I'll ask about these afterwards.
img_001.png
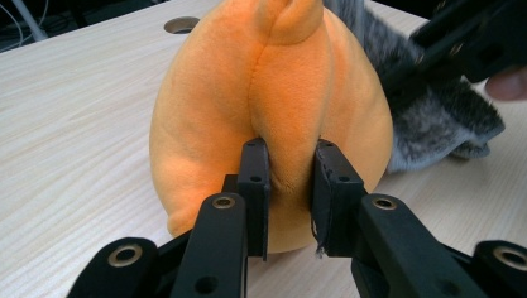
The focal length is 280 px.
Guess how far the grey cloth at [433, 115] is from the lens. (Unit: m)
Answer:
approximately 0.161 m
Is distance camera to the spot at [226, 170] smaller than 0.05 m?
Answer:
no
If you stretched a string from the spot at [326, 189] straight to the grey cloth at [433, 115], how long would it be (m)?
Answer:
approximately 0.119 m
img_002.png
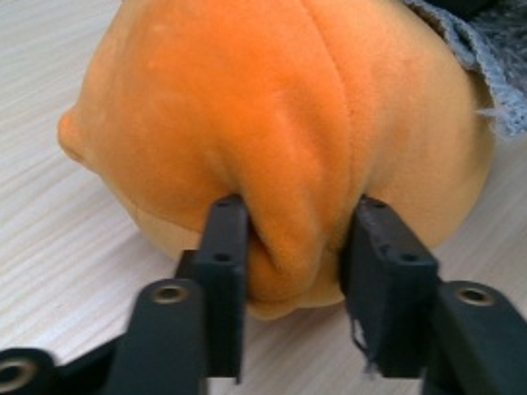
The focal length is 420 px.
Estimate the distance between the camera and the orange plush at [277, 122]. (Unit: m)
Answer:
approximately 0.085 m
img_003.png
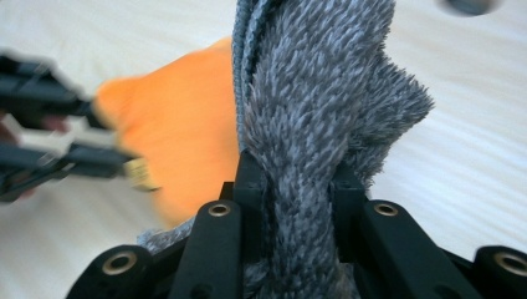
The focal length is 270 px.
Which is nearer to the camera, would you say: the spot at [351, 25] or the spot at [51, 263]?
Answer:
the spot at [351, 25]
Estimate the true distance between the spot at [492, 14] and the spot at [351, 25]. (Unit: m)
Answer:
approximately 0.280 m
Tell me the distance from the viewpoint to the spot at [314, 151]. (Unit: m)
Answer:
approximately 0.080 m
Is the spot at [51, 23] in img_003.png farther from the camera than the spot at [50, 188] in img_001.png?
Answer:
yes
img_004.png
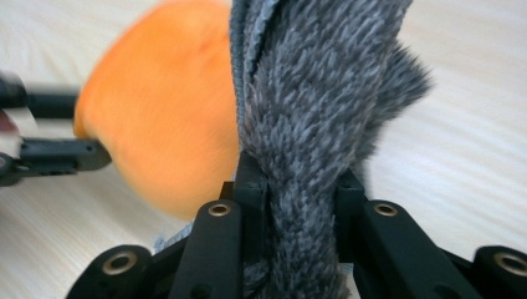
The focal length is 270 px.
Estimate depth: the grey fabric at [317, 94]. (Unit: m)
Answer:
approximately 0.070 m
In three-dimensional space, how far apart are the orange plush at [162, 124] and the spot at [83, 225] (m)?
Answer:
approximately 0.145 m
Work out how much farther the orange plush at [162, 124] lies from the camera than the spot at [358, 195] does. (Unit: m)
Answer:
approximately 0.034 m
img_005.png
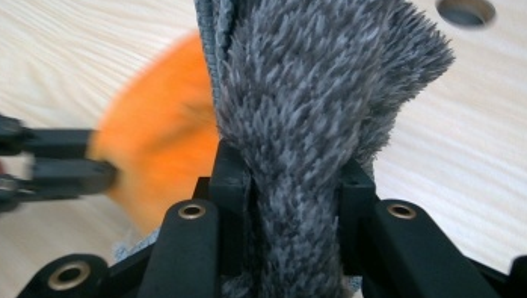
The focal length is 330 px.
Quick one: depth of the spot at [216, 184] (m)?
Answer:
approximately 0.075 m
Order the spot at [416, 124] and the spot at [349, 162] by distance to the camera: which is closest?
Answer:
the spot at [349, 162]
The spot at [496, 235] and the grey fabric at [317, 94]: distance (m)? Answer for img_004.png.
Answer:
approximately 0.177 m
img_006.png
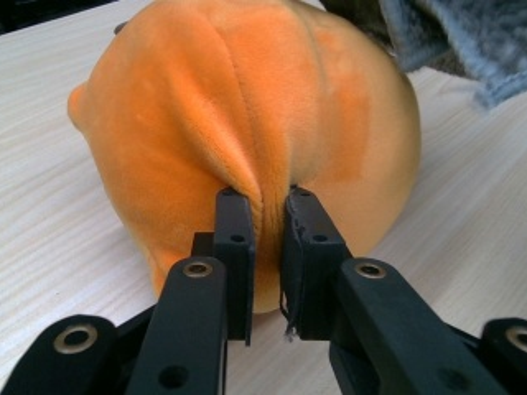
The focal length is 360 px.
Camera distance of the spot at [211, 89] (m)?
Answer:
approximately 0.109 m
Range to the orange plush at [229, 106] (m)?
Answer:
approximately 0.105 m
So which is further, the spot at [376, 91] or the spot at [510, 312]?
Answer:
the spot at [510, 312]
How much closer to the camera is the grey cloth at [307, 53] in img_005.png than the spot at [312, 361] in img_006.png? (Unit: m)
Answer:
0.074 m
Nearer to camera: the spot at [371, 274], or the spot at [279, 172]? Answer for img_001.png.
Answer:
the spot at [371, 274]
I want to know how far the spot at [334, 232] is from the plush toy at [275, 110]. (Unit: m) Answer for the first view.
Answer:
approximately 0.042 m
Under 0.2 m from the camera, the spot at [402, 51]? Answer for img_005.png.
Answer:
yes
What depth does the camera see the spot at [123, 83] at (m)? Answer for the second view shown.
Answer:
approximately 0.101 m
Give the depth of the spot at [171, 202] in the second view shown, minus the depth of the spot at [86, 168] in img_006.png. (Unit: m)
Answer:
-0.108 m
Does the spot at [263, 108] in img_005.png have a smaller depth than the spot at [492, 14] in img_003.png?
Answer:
yes
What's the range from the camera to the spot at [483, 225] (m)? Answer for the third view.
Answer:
approximately 0.182 m
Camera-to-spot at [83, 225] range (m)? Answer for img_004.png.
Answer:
approximately 0.199 m
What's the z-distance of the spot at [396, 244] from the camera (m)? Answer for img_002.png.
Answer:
approximately 0.079 m
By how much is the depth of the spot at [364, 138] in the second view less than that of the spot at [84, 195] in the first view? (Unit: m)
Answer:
0.100 m
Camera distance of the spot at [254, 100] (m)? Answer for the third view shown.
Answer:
approximately 0.088 m
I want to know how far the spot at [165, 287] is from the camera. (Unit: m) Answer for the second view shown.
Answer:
approximately 0.072 m
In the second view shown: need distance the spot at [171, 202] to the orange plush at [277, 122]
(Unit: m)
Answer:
approximately 0.036 m
